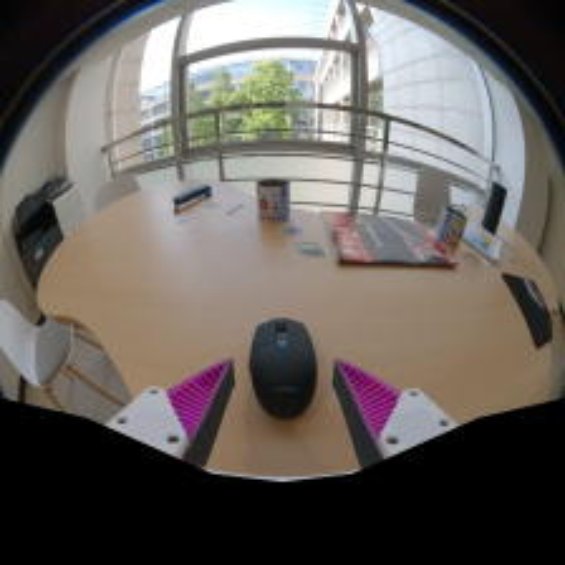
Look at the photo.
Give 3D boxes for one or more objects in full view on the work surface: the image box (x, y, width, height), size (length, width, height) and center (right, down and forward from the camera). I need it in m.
1. black computer mouse: [250, 318, 68, 101], [0.101, 0.059, 0.038], [0.000, 0.080, 0.200] m

